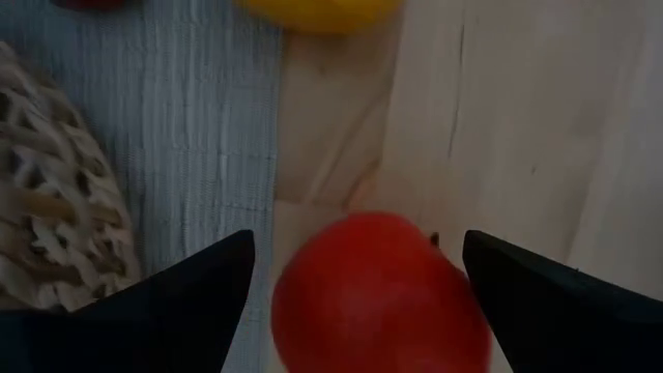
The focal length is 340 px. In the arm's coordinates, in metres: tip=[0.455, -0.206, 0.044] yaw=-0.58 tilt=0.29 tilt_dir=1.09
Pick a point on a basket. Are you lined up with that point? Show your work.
Basket: pixel (67, 254)
Going straight down, the gripper lands at: (365, 248)
Gap right in the picture ~ -0.099 m
Gap up in the picture ~ -0.003 m
Picture right, in the arm's axes = (cos(yaw), sin(yaw)) = (cos(-0.58), sin(-0.58)) = (0.836, -0.548)
Picture up, in the arm's axes = (-sin(yaw), cos(yaw)) = (0.548, 0.836)
Move = gap right * picture right + gap up * picture up = -0.099 * (0.836, -0.548) + (-0.003) * (0.548, 0.836) = (-0.084, 0.052) m
New position = tip + move = (0.455, -0.206) + (-0.084, 0.052) = (0.371, -0.154) m
Distance to move = sqrt((-0.084)**2 + 0.052**2) = 0.099 m
Lined up (within 0.02 m)? 0.099 >= 0.02, so no
